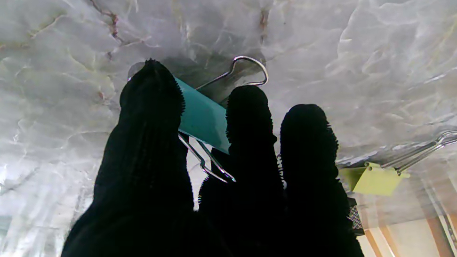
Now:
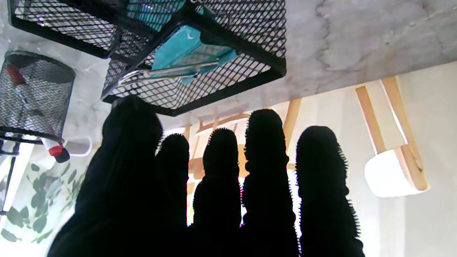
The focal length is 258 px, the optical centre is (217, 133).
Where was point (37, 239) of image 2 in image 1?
out of view
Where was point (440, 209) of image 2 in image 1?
out of view
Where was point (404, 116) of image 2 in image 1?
[398, 254]
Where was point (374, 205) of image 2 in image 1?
out of view
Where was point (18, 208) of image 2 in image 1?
out of view
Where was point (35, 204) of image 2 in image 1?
out of view
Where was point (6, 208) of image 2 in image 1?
out of view
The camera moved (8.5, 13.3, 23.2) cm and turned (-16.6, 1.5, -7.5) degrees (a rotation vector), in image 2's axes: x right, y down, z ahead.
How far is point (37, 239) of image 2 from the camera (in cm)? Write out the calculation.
Same point in image 1: out of view, so can't triangulate
Depth: about 88.6 cm
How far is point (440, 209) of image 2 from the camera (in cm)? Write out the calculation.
Same point in image 1: out of view, so can't triangulate
Depth: about 21.8 cm
